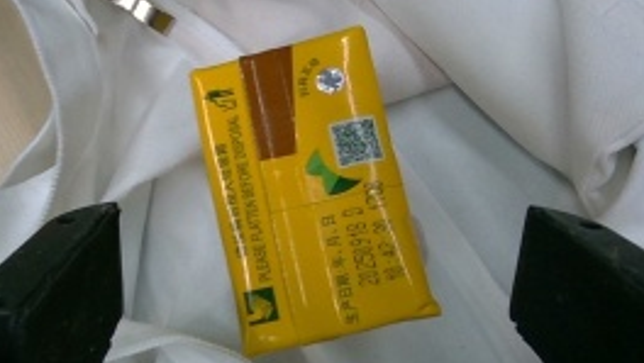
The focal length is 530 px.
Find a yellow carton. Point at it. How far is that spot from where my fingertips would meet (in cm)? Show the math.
Where the fingertips would meet: pixel (307, 223), depth ≈ 11.2 cm
Yellow carton: pixel (308, 186), depth ≈ 11.0 cm
Forward = object depth - fingertip depth = 11.0 - 11.2 = -0.2 cm
Right of the fingertips ≈ 0.0 cm
Down from the fingertips ≈ -0.8 cm
Distance = √(forward² + right² + down²) = √((-0.2)² + 0.0² + (-0.8)²) = 0.8 cm
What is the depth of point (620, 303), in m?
0.071
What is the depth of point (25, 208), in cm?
17.1
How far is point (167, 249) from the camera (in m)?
0.212
